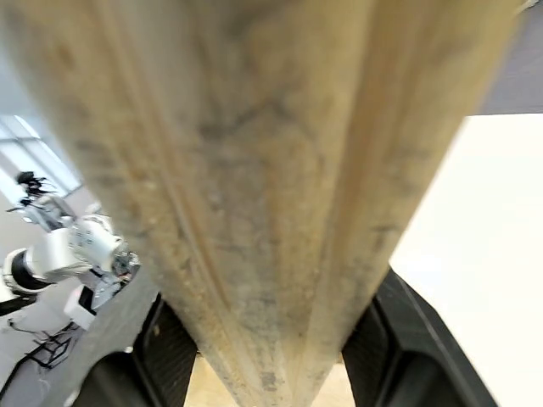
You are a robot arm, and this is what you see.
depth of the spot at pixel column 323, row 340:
6.6 centimeters.
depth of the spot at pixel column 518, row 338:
18.3 centimeters.
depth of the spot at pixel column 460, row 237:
26.5 centimeters.
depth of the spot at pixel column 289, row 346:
6.7 centimeters.
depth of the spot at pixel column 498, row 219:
25.8 centimeters.
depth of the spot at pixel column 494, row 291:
21.5 centimeters.
